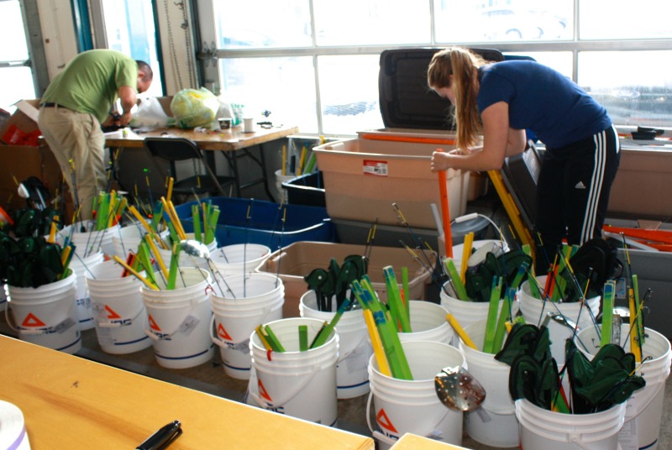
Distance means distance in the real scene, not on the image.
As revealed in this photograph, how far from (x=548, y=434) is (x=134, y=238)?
5.98 feet

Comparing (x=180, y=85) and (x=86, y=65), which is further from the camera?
(x=180, y=85)

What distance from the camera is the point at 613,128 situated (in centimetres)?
213

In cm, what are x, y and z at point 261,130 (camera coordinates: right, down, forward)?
(-47, -60, 403)

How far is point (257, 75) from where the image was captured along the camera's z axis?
15.0ft

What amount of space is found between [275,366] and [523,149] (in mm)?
1341

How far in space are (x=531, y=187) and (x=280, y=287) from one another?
107 centimetres

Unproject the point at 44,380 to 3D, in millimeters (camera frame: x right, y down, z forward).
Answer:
(-470, 251, 1026)

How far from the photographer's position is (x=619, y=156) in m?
2.14

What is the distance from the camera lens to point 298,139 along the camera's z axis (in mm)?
4383

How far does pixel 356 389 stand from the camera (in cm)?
174

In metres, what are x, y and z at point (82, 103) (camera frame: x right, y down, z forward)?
(-1.46, -0.70, 3.68)

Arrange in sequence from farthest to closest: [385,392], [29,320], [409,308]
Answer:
[29,320], [409,308], [385,392]

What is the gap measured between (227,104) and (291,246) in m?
2.26

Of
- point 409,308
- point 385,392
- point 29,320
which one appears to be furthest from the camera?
point 29,320

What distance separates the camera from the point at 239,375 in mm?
1855

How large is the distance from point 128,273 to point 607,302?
1409 millimetres

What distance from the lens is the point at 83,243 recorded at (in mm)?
2449

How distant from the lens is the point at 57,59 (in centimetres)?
531

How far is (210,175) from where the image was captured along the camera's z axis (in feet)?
12.4

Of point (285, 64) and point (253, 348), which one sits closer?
point (253, 348)

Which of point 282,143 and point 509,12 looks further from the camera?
point 282,143

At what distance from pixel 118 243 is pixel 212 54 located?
8.41ft
